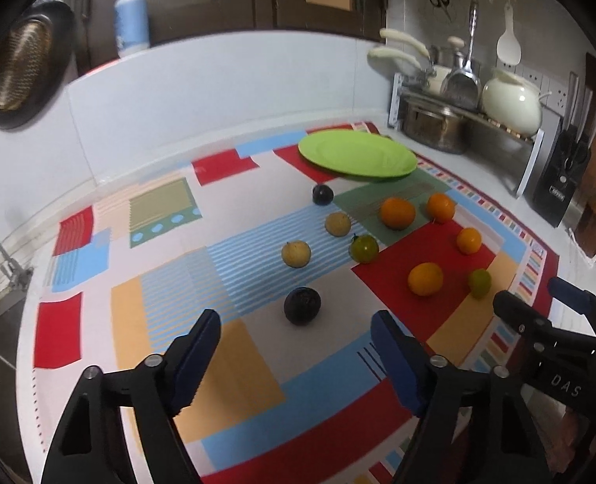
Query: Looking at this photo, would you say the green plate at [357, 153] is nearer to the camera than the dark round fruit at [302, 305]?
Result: no
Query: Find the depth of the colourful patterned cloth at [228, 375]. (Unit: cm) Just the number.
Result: 15.6
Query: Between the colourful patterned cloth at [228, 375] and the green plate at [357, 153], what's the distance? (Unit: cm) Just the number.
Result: 42.0
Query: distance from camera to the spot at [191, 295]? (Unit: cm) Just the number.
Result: 21.0
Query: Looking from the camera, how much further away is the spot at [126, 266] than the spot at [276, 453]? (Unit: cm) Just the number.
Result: 12.1
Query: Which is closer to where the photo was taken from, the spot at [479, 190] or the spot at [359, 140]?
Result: spot at [479, 190]
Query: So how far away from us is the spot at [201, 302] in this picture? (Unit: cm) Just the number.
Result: 20.4
